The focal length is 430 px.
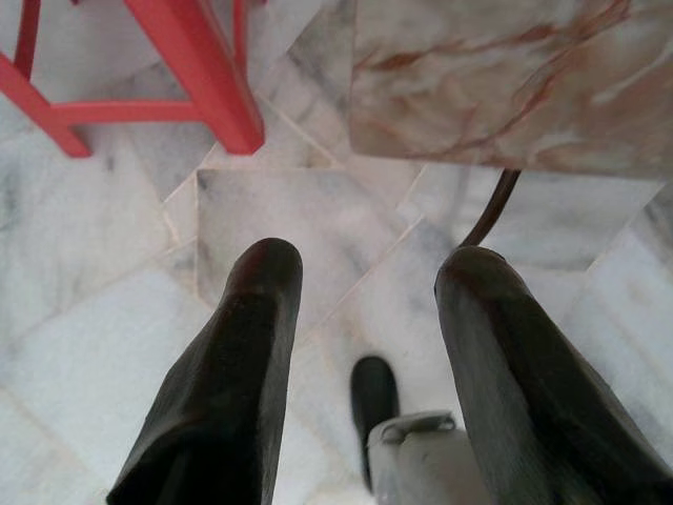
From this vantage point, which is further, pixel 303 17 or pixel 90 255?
pixel 303 17

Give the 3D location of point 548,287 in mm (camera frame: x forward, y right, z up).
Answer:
(680, 332, -59)

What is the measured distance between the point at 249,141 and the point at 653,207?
2.222 feet

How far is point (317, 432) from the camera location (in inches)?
24.92

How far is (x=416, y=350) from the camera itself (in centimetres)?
65.6

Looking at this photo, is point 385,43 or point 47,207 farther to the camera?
point 47,207

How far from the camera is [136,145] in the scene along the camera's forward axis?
718mm

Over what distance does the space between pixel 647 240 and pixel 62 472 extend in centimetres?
98.4

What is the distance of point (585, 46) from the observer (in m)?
0.28

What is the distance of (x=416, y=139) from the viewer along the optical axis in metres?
0.42

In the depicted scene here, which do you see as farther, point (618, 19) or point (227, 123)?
point (227, 123)

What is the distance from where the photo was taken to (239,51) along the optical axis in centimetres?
62.6

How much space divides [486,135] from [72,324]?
25.77 inches

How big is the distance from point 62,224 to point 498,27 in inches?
27.77

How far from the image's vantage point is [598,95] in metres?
0.32

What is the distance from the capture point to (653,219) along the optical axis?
707mm

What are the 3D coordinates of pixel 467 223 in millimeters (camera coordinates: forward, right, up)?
(694, 206, 44)

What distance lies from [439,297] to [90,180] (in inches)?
29.74

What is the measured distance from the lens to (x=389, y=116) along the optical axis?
381 mm

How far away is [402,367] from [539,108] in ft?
1.41

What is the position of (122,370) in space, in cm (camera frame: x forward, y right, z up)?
(64.8, -33.5, -18.4)

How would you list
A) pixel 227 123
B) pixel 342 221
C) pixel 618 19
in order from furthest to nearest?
pixel 342 221
pixel 227 123
pixel 618 19

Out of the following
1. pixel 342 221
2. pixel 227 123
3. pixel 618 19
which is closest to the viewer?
pixel 618 19
